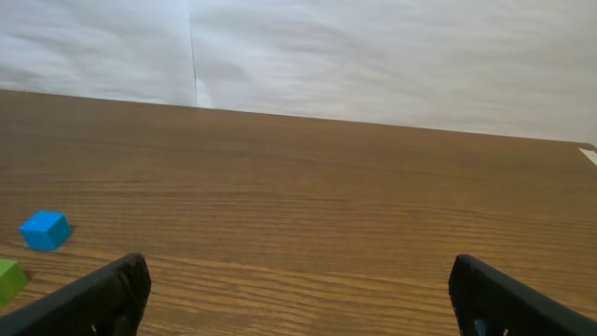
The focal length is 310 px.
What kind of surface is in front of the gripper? It is a brown tabletop with a wood grain.
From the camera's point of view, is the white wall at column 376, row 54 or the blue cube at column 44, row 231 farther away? The farther one is the white wall.
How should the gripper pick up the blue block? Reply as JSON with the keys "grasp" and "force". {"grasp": "close the fingers on two opposite side faces", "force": "gentle but firm"}
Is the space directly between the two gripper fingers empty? Yes, it's empty.
